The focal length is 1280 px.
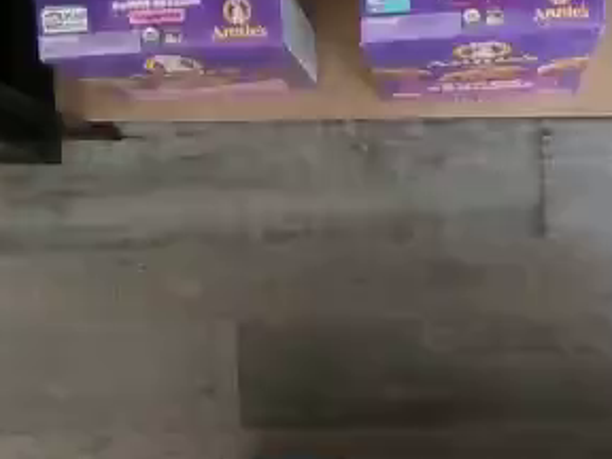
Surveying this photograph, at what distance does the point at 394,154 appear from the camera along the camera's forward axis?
98.8 cm

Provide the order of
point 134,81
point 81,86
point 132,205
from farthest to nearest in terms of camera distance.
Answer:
point 132,205 > point 81,86 > point 134,81

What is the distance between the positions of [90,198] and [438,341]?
292 mm

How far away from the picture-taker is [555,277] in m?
0.97

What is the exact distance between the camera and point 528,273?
970mm

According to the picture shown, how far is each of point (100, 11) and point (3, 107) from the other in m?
0.17

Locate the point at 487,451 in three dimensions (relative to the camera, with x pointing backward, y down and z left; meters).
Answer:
(-0.967, 0.170, -0.139)

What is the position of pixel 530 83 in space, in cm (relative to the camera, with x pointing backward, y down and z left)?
(-85.4, -9.8, -15.0)

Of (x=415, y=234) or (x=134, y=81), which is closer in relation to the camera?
(x=134, y=81)

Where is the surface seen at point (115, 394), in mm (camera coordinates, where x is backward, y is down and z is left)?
(-1008, 128, 147)

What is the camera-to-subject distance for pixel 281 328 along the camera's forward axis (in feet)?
3.26

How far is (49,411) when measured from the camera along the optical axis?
1014 mm

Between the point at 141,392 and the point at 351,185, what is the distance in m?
0.23

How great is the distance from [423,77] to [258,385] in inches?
11.74

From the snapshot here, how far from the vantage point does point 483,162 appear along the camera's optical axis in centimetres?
97.9

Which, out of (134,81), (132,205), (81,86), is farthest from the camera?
(132,205)

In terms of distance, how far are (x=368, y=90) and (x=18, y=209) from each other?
299 millimetres

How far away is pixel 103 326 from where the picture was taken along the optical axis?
1012 millimetres

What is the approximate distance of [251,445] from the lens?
992 mm

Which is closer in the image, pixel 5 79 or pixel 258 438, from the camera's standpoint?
pixel 5 79

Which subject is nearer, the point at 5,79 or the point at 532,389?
the point at 5,79

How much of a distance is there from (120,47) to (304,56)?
0.14 metres

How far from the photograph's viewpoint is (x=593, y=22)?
0.70m
